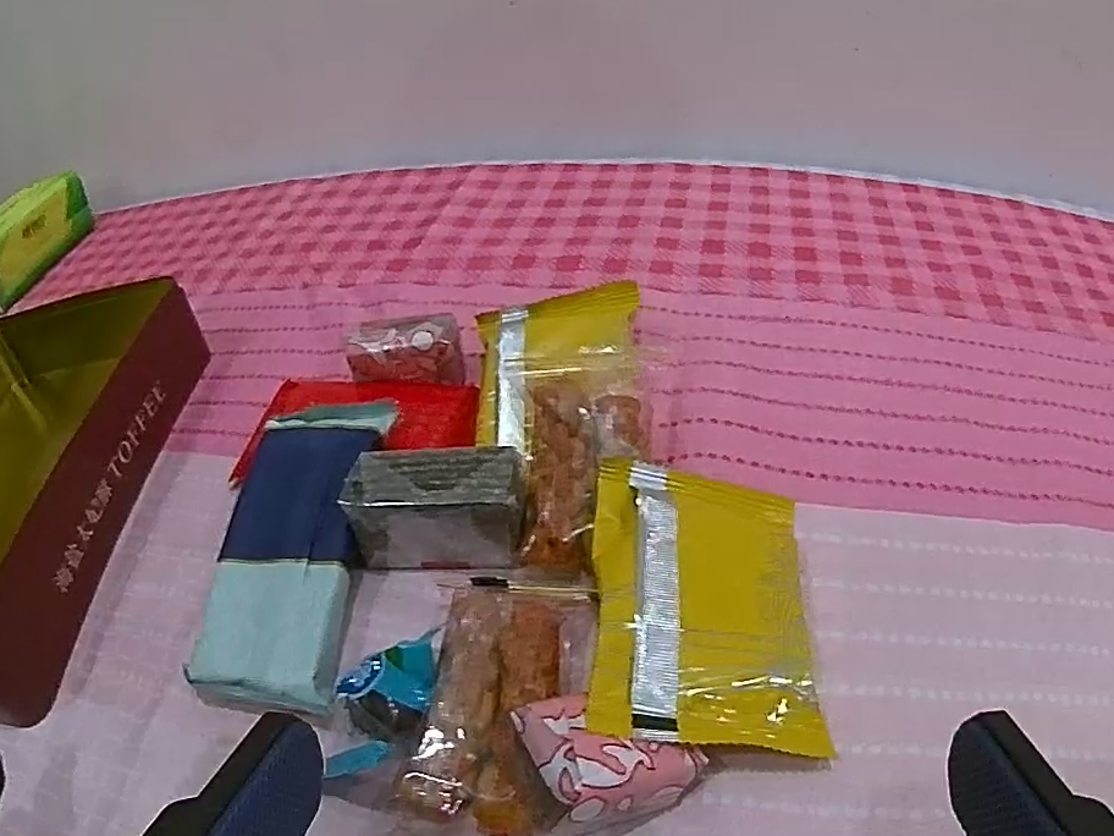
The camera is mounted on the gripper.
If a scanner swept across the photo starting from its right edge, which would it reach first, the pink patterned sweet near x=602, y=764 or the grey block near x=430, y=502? the pink patterned sweet
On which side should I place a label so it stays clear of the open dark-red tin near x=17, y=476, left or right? right
